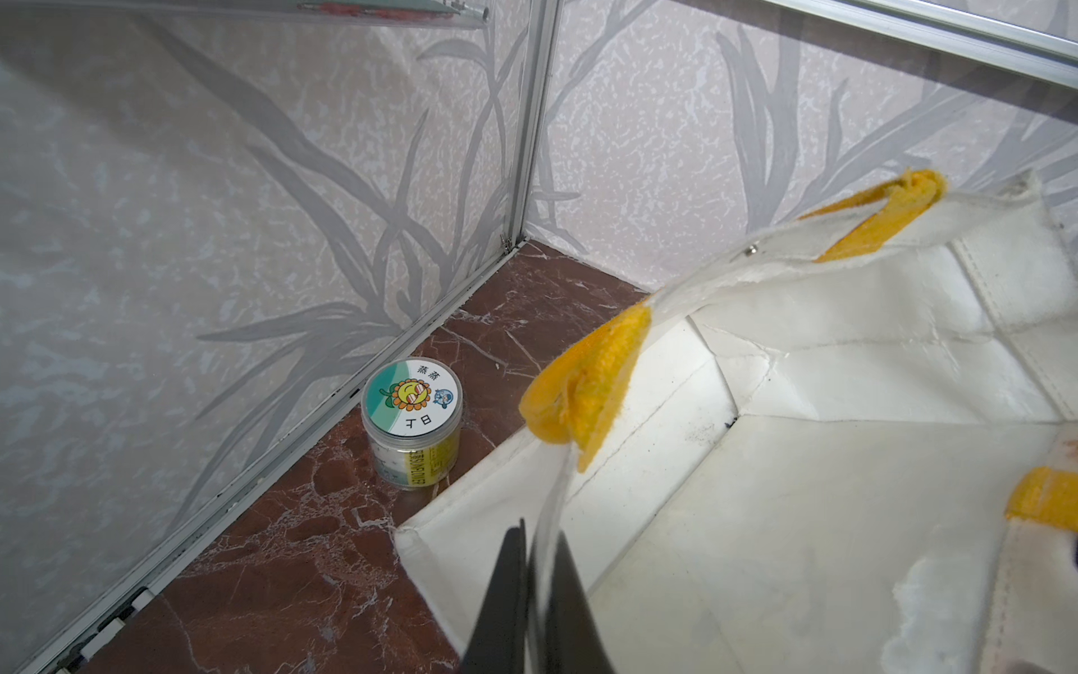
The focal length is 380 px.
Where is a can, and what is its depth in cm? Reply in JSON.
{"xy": [413, 396], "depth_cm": 32.0}
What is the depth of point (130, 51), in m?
0.203
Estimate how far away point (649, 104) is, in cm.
53.9
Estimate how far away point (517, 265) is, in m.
0.631
